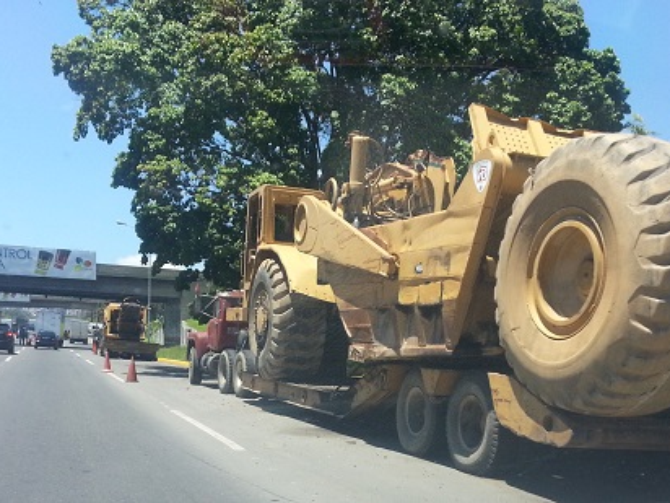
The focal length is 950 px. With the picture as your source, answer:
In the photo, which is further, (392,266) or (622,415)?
(392,266)

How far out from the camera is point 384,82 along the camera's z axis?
2226cm

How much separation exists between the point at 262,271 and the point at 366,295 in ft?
13.3

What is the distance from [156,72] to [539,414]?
68.8 feet

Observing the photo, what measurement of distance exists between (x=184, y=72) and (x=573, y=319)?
1944cm

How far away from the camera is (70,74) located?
1159 inches

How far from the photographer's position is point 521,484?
29.6ft

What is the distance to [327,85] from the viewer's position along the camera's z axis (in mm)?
23776

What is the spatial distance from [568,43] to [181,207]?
11.4 meters

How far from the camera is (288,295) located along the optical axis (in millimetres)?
14089

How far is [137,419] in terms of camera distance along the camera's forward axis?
48.7 feet

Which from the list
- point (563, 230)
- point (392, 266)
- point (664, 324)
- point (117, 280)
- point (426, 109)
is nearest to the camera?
point (664, 324)

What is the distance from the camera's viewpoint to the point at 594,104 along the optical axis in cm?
2243

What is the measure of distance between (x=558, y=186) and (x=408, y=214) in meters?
3.96

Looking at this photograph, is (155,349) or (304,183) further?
(155,349)

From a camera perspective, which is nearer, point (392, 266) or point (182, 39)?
point (392, 266)

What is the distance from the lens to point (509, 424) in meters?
8.26

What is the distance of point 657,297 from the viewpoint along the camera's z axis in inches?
250

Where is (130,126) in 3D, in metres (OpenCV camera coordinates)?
(-6.26, -3.84, 29.13)

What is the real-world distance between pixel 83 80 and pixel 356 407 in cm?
2017

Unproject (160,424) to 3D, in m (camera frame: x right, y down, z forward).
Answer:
(-2.61, 2.57, 14.16)

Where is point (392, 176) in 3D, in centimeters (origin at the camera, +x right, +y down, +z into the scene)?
(73, -95, 1198)

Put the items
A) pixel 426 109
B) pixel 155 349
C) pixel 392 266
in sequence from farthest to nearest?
pixel 155 349 → pixel 426 109 → pixel 392 266
